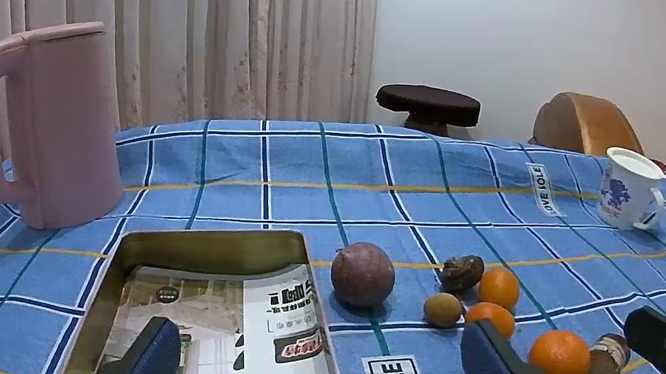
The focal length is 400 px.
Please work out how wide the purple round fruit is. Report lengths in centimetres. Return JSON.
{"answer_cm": 4.7}
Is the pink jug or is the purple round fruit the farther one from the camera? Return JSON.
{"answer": "pink jug"}
